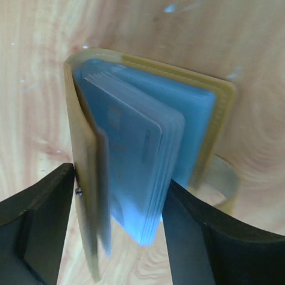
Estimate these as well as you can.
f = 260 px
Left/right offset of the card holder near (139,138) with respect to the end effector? right: 0.4 inches
